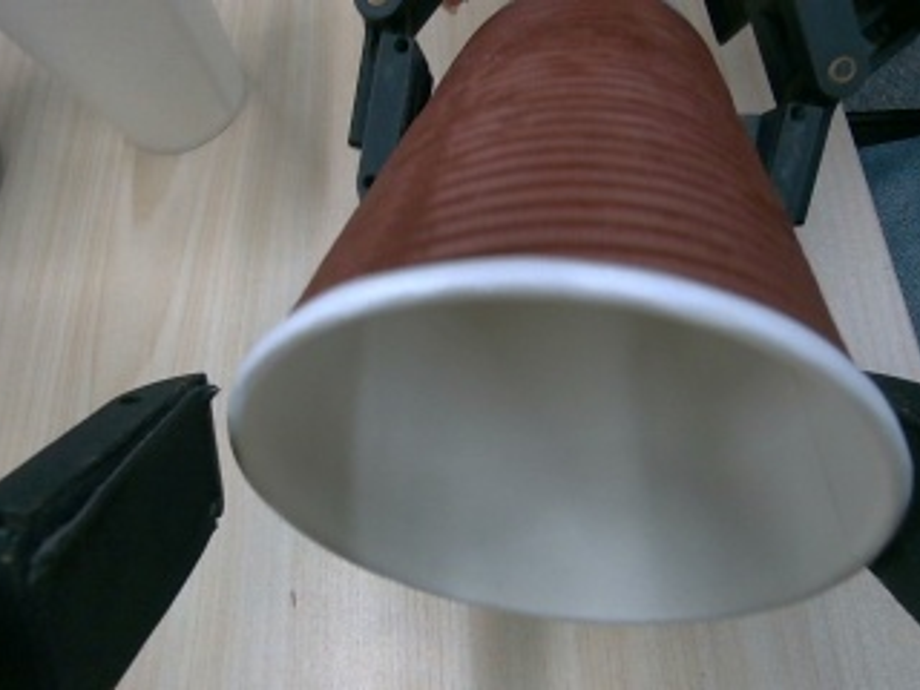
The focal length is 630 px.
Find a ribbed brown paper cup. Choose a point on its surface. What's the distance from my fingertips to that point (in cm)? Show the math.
Where the fingertips would meet: at (524, 387), depth ≈ 11.4 cm
Ribbed brown paper cup: at (567, 283), depth ≈ 5.4 cm
Forward = object depth - fingertip depth = 5.4 - 11.4 = -6.0 cm
Right of the fingertips ≈ -0.1 cm
Down from the fingertips ≈ -1.3 cm
Total distance = √(forward² + right² + down²) = √((-6.0)² + (-0.1)² + (-1.3)²) = 6.1 cm
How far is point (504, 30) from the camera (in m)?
0.10
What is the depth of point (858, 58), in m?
0.12
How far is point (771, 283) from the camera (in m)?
0.06
